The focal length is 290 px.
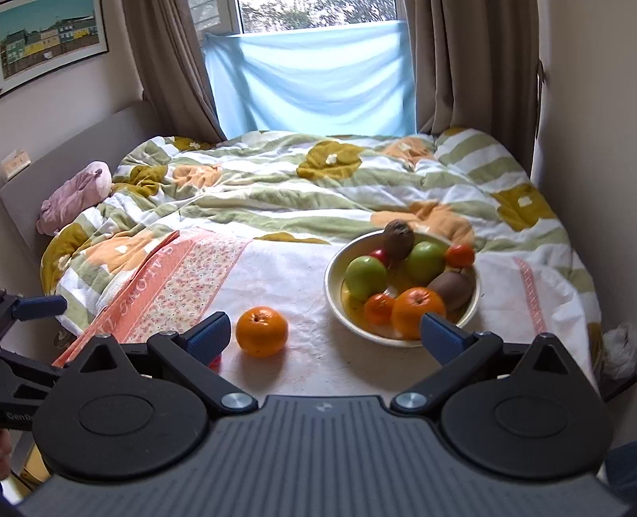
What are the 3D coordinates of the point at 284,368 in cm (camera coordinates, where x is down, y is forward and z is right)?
(14.0, 31.4, -4.2)

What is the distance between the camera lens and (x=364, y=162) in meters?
0.969

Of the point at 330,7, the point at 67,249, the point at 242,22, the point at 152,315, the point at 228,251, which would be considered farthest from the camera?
the point at 242,22

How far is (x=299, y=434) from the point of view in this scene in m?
0.047

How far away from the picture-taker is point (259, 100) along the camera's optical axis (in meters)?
1.529

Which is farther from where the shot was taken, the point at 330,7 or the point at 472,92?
the point at 330,7

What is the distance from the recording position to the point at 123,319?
386mm

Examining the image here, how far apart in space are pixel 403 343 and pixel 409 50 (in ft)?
4.712

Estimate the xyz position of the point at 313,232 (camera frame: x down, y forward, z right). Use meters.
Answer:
(-0.032, 0.803, -0.022)

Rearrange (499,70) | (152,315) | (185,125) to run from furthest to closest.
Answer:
1. (185,125)
2. (499,70)
3. (152,315)

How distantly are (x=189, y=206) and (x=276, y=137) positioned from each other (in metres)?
0.524

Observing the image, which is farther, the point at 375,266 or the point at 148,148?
the point at 148,148

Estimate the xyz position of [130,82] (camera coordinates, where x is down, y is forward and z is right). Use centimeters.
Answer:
(-97.8, 130.9, -114.9)

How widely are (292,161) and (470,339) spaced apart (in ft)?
3.653

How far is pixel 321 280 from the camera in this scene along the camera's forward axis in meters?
0.416

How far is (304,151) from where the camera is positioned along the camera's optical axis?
1.159 meters

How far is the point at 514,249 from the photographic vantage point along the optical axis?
2.076 ft

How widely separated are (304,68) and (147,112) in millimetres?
951

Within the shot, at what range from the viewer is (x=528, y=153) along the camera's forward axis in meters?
1.124

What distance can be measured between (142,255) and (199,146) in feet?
3.016

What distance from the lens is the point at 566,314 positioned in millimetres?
280

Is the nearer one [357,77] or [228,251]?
[228,251]

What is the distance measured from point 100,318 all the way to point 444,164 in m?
1.161
